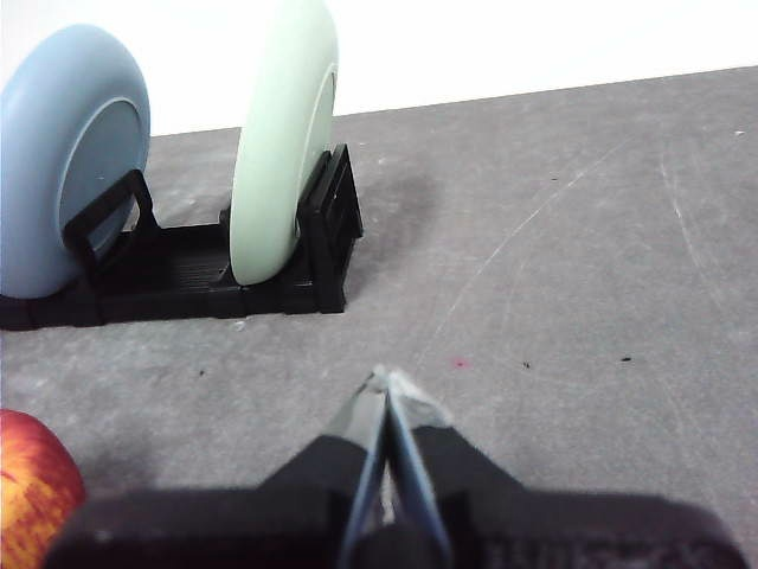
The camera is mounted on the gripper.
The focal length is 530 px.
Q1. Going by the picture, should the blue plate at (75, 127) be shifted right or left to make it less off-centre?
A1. Right

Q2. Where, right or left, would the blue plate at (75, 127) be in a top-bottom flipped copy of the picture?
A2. Left

